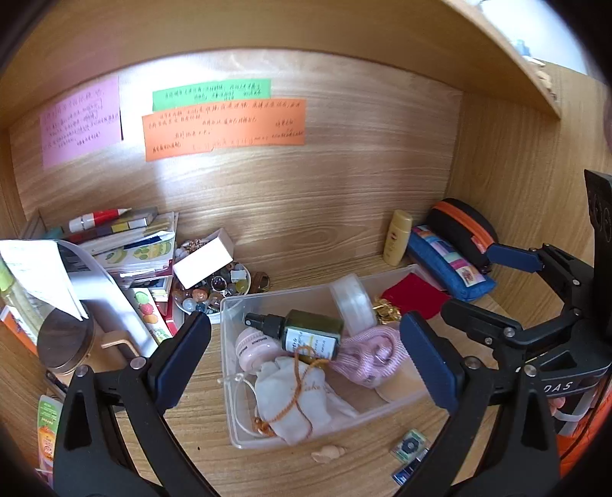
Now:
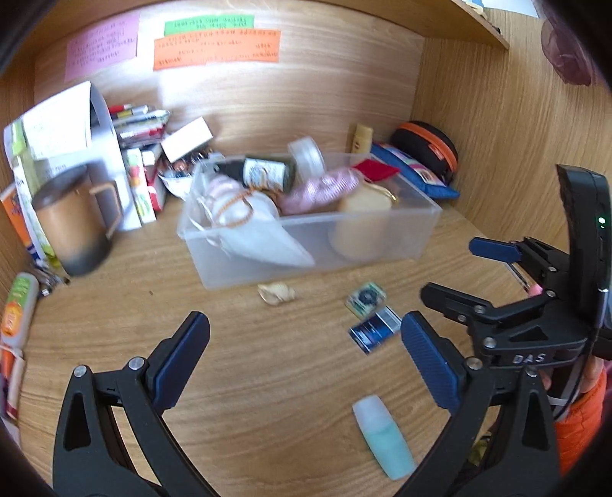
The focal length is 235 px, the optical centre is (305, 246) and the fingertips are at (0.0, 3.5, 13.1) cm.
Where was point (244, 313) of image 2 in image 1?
[297, 470]
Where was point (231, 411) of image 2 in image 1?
out of view
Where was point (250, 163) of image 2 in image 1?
[292, 333]
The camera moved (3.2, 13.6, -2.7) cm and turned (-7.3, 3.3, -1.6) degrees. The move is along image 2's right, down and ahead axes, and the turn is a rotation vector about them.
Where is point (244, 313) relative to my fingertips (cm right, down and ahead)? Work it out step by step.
Match in image 1: (297, 470)
Lens distortion: too large to triangulate
Depth ≈ 20.0 cm
Right of the camera ≈ -5.5 cm
Down from the camera ≈ 6.0 cm
From the fingertips = (right, down, depth) − fingertips = (-5.5, 6.0, 20.0) − (0.0, 3.5, 13.1) = (-5.5, 2.5, 6.9) cm
Would the fingertips close on that exact spot? no
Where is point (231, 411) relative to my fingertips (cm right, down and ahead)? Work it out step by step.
Match in image 1: out of view, so can't triangulate
Depth ≈ 13.2 cm
Right of the camera ≈ -5.4 cm
Down from the camera ≈ 11.8 cm
From the fingertips = (right, down, depth) − fingertips = (-5.4, 11.8, 13.2) − (0.0, 3.5, 13.1) = (-5.4, 8.3, 0.1) cm
Would the fingertips close on that exact spot? no
